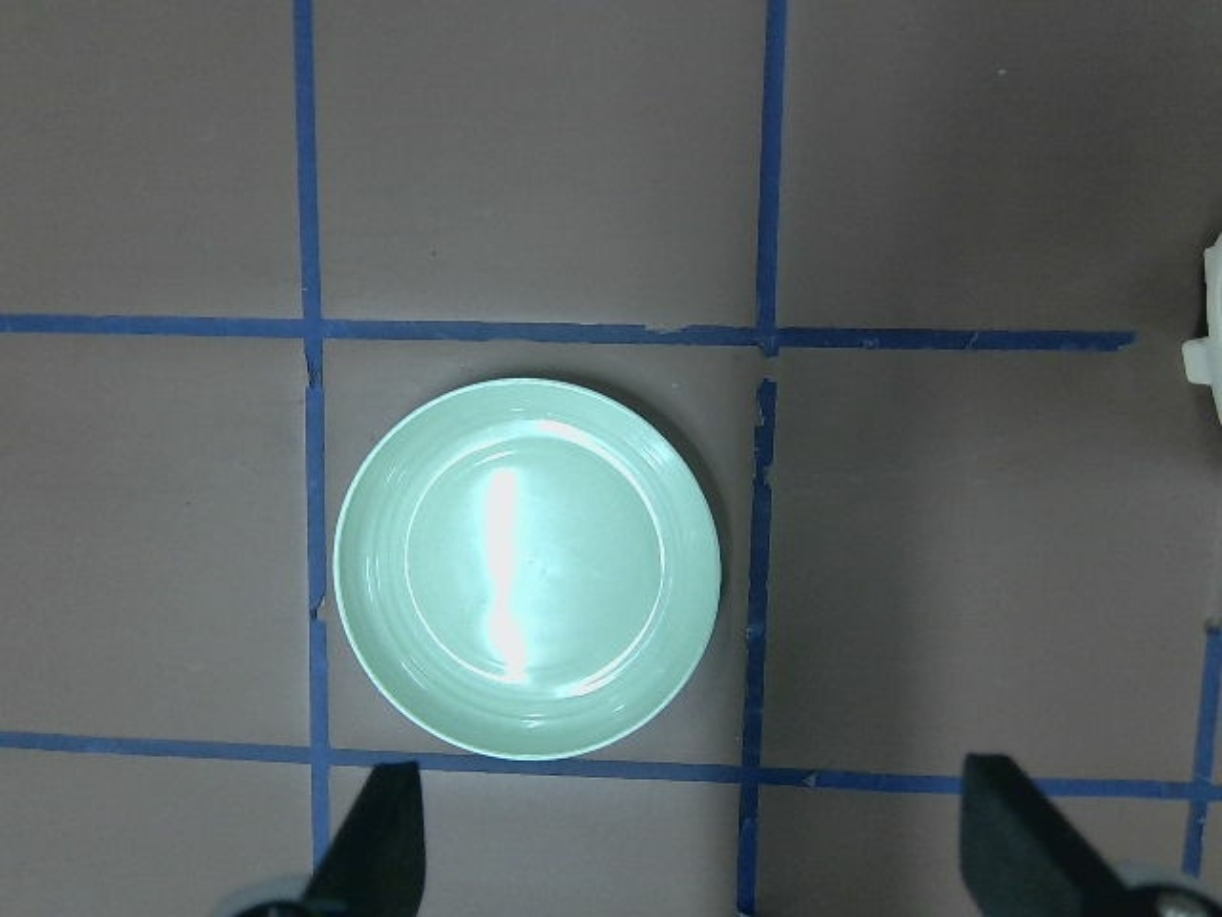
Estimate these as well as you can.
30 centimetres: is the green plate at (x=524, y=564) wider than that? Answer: no
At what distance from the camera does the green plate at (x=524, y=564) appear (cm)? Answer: about 48.2 centimetres
